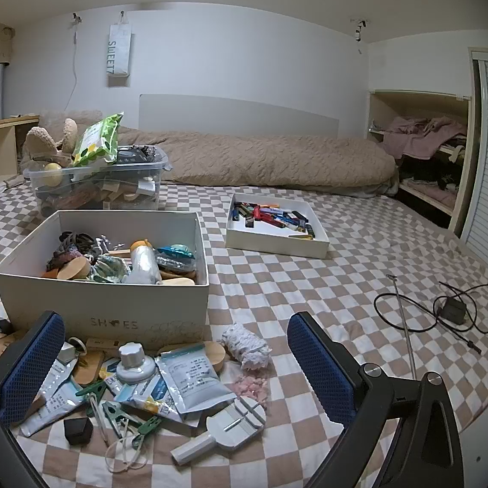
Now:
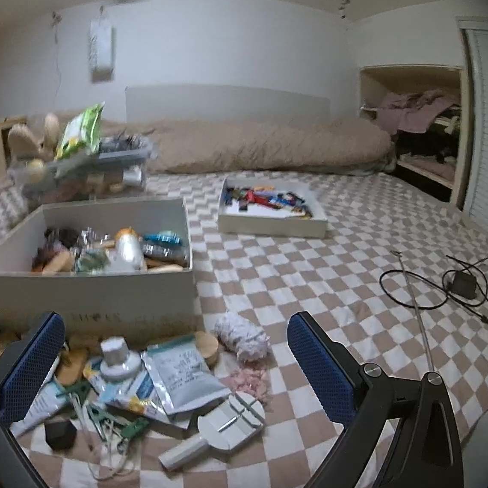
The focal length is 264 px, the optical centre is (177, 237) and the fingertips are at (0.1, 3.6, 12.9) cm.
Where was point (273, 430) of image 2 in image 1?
[271, 432]
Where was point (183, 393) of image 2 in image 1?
[194, 395]
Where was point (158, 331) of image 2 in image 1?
[171, 339]
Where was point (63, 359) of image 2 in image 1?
[80, 360]
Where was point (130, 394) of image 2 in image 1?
[145, 395]
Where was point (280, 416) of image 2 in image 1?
[277, 420]
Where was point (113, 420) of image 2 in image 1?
[129, 418]
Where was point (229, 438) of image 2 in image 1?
[233, 436]
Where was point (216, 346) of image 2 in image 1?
[223, 355]
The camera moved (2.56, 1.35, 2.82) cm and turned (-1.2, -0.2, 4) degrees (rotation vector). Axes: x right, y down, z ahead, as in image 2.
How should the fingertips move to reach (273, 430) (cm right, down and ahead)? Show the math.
In image 1: (271, 432)
Lens distortion: too large to triangulate
Depth ≈ 19.7 cm
Right of the camera ≈ 9.5 cm
Down from the camera ≈ 19.1 cm
Offset = (right, down, depth) − fingertips = (9.5, 19.1, 19.7) − (0.1, 3.6, 12.9) = (9.4, 15.5, 6.8) cm
Between the fingers? no
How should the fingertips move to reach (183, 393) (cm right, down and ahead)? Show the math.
In image 1: (194, 395)
Lens distortion: too large to triangulate
Depth ≈ 22.5 cm
Right of the camera ≈ 0.6 cm
Down from the camera ≈ 15.2 cm
Offset = (right, down, depth) − fingertips = (0.6, 15.2, 22.5) − (0.1, 3.6, 12.9) = (0.5, 11.6, 9.6) cm
Between the fingers? no
